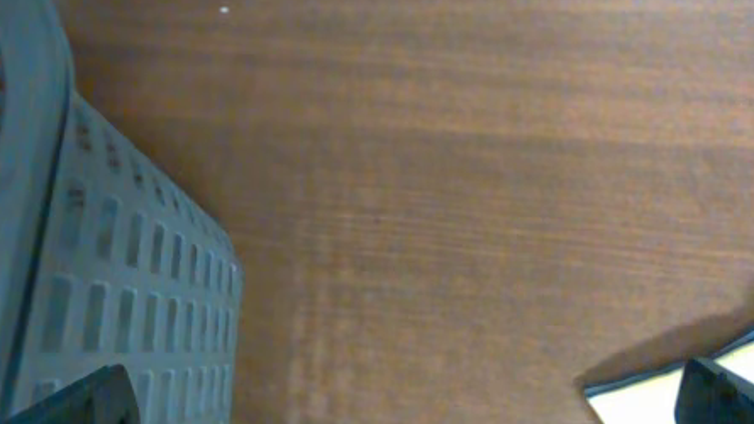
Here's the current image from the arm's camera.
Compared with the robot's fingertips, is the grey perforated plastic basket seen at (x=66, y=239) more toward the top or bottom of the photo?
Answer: top
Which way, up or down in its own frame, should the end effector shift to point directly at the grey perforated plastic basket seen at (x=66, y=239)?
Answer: down
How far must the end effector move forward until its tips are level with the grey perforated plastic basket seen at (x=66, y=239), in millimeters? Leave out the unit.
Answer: 104
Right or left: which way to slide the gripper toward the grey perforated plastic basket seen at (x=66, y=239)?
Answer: left
